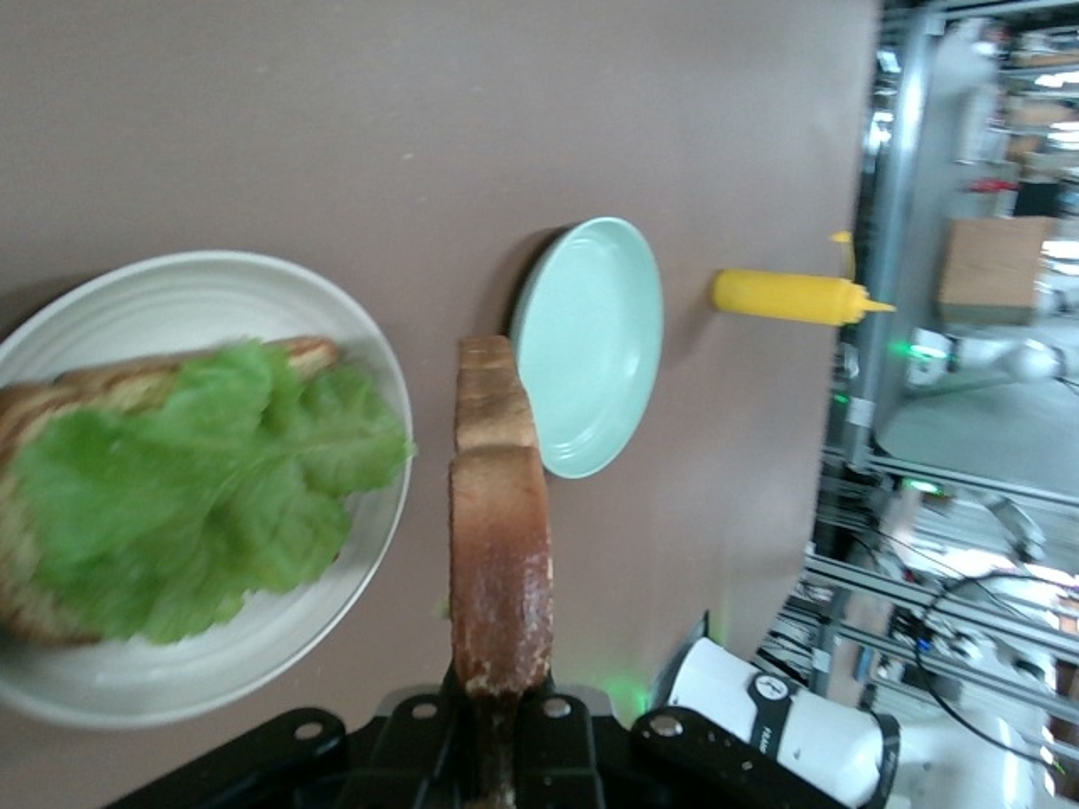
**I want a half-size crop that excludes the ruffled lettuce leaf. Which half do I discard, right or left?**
left

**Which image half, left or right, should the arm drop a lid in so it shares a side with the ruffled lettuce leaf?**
left

